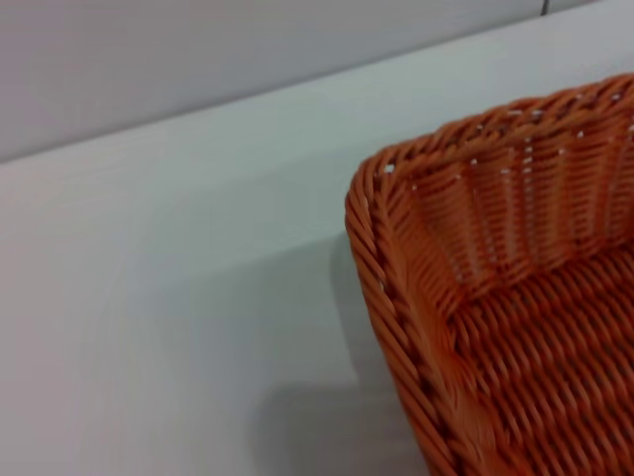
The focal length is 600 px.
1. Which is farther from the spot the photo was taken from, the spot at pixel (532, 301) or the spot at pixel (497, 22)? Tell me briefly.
I think the spot at pixel (497, 22).
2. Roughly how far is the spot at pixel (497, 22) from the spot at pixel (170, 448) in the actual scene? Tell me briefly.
About 37.0 centimeters, straight-line.
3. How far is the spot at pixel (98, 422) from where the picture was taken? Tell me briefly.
33.4 centimeters or so.
